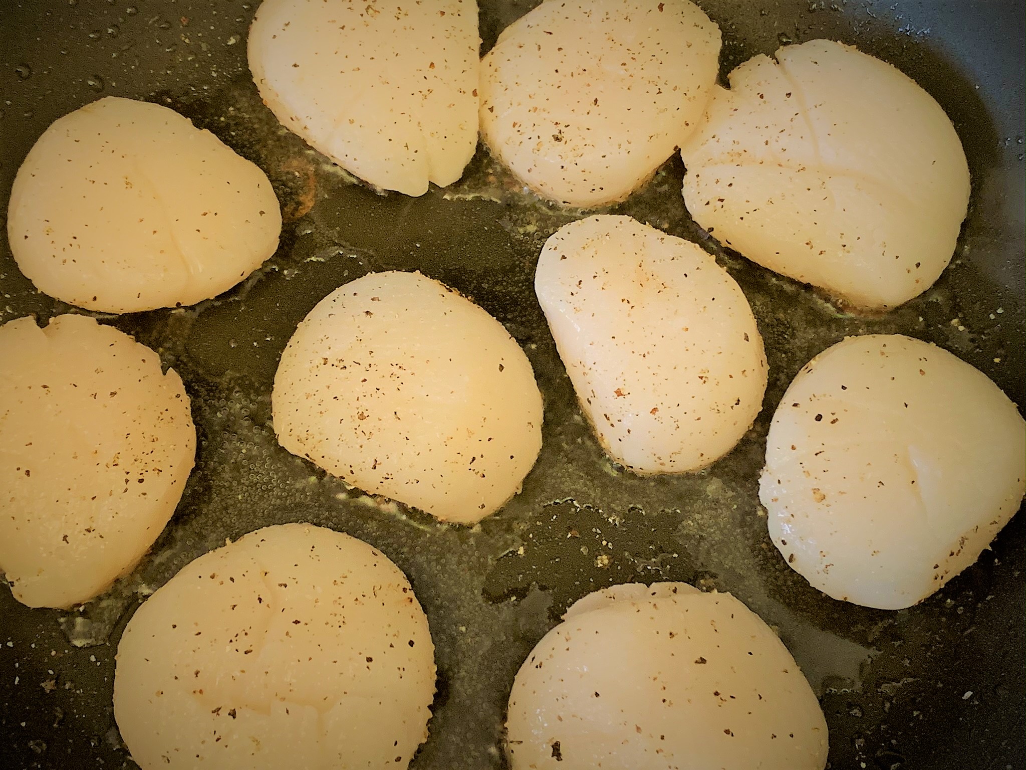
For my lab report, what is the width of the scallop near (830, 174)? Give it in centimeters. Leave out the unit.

4.2

